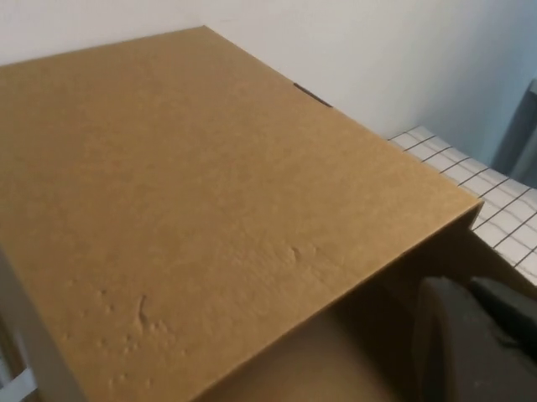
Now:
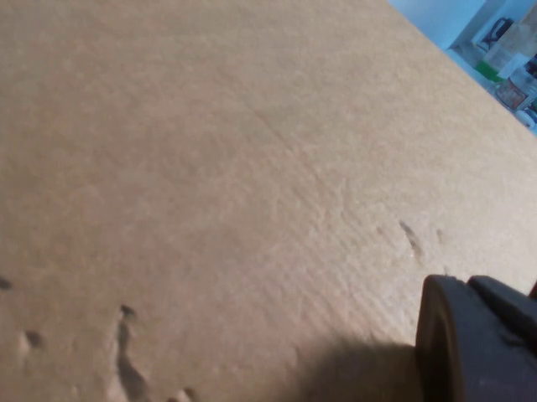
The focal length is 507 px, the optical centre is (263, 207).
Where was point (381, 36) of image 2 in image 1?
[320, 142]
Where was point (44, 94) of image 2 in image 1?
[122, 223]
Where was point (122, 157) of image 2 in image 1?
[151, 241]
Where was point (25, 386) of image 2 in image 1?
[112, 315]
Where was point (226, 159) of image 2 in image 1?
[198, 234]
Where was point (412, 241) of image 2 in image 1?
[296, 255]
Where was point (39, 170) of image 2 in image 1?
[119, 252]
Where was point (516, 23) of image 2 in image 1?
out of view
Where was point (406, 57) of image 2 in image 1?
[336, 150]
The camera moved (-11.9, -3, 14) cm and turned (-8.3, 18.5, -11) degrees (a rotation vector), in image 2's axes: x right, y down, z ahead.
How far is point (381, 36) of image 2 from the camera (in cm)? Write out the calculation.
In image 1: (320, 142)
Lens distortion: small
With the camera's turn undone = (320, 142) rotated by (8.3, -18.5, 11) degrees = (174, 60)
Shift in x = 174 - 381 = -207 px
Pixels from centre = 174 - 263 = -89 px
Depth = (focal length × move right - pixels from centre × move ahead) / shift = (507 × (-11.9) - (-89) × 14) / (-207) = (-6033.3 - (-1246)) / (-207) = -4787.3 / (-207) = 23.1 cm
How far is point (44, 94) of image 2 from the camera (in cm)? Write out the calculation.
In image 1: (122, 223)
Lens distortion: small
With the camera's turn undone = (122, 223) rotated by (8.3, -18.5, 11) degrees = (-74, 96)
Shift in x = -74 - 44 = -118 px
Pixels from centre = -74 - 263 = -337 px
Depth = (focal length × move right - pixels from centre × move ahead) / shift = (507 × (-11.9) - (-337) × 14) / (-118) = (-6033.3 - (-4718)) / (-118) = -1315.3 / (-118) = 11.1 cm
